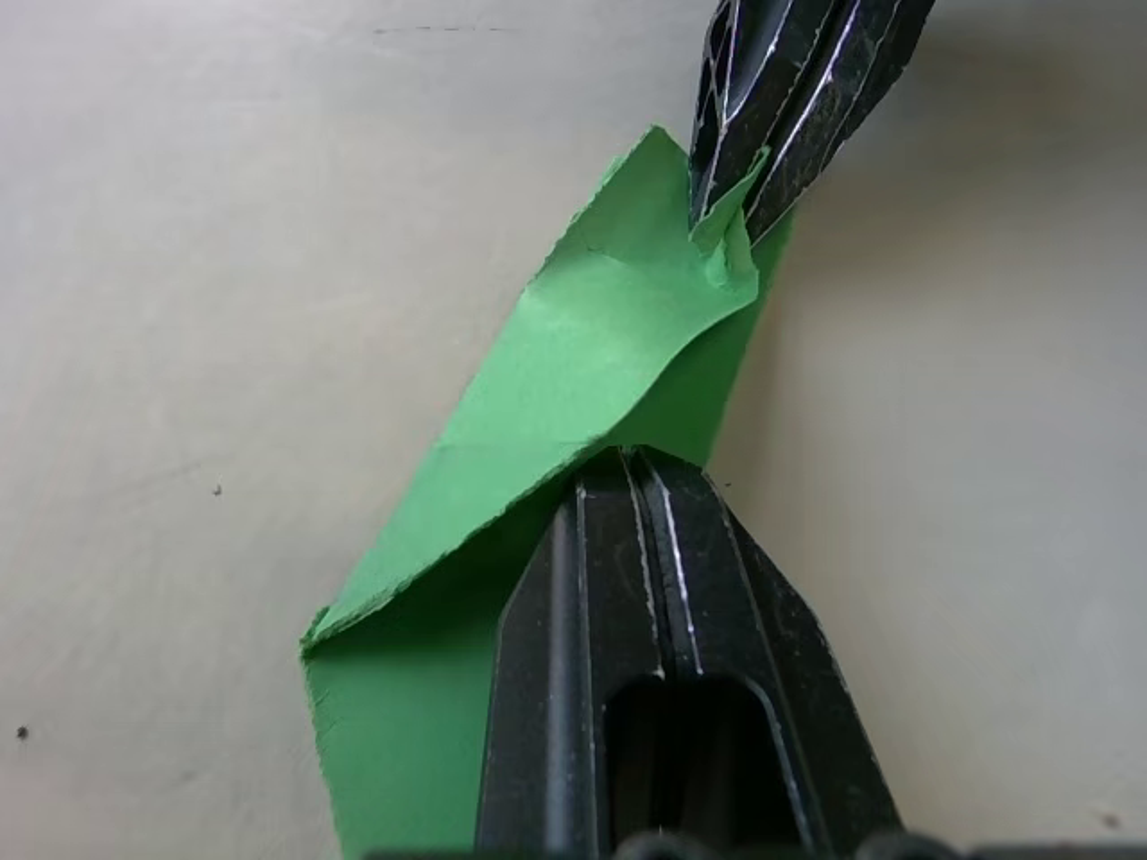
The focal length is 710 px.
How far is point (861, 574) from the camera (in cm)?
9.7
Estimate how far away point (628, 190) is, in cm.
12.7
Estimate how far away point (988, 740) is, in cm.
8.6
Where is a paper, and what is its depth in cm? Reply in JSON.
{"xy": [619, 348], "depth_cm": 10.6}
